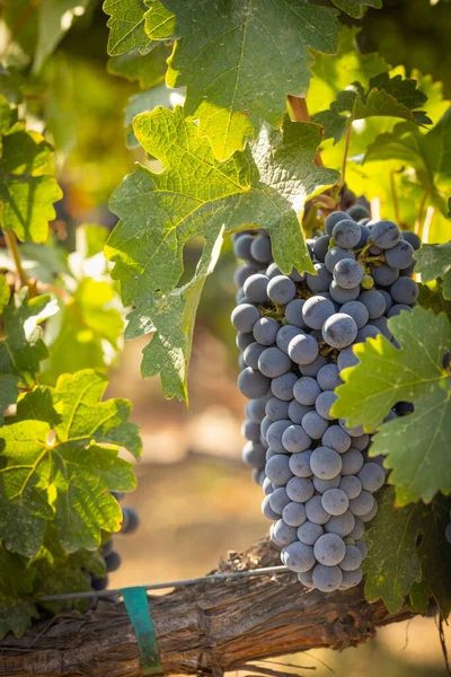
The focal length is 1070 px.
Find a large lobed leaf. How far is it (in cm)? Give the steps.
Pixel: (205, 216)
Edges: (129, 335), (286, 119)
Apparent size = sqrt((286 - 129)^2 + (335 - 119)^2) = 267 px
Physical size: about 12.1 cm
Depth = focal length * physical size / apparent size = 1070 * 12.1 / 267 = 48.5 cm
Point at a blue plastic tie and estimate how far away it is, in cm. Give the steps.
Pixel: (142, 629)
Edges: (132, 588), (155, 674)
Apparent size = sqrt((155 - 132)^2 + (674 - 588)^2) = 89 px
Physical size: about 4.5 cm
Depth = focal length * physical size / apparent size = 1070 * 4.5 / 89 = 54.1 cm
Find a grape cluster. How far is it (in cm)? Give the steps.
Pixel: (309, 378)
Edges: (306, 585), (333, 212)
Apparent size = sqrt((333 - 306)^2 + (585 - 212)^2) = 374 px
Physical size: about 16.8 cm
Depth = focal length * physical size / apparent size = 1070 * 16.8 / 374 = 48.1 cm
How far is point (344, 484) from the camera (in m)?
0.474
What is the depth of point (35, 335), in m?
0.554
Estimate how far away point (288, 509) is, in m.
0.477
